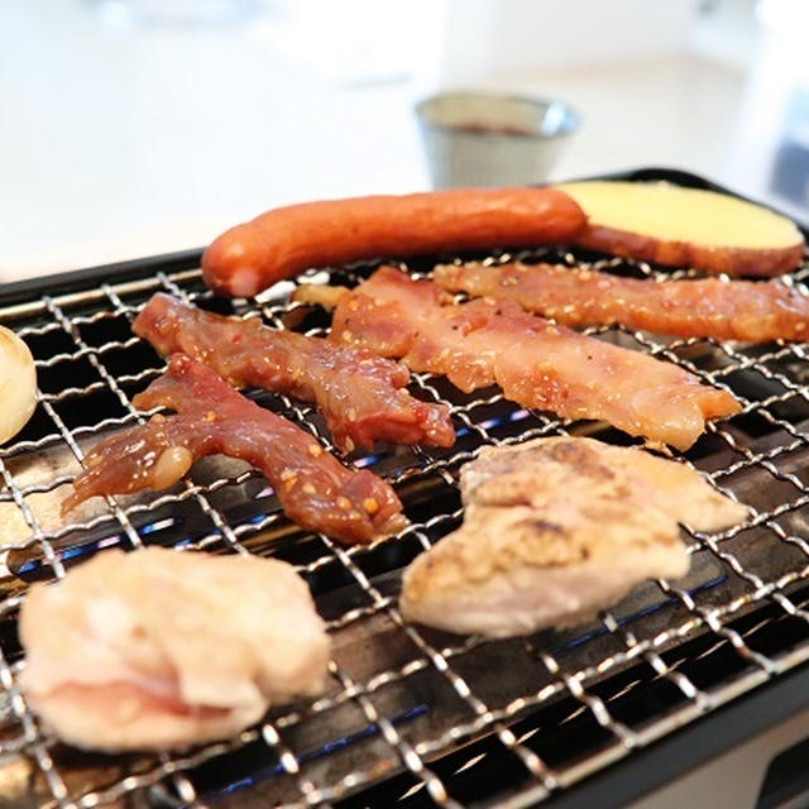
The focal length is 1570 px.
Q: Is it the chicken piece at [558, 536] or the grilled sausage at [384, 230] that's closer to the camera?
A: The chicken piece.
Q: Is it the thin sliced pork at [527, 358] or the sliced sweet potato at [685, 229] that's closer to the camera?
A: The thin sliced pork.
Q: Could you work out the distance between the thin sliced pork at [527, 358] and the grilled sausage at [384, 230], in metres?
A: Approximately 0.062 m.
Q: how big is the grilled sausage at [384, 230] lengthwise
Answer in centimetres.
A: Approximately 10.0 cm.
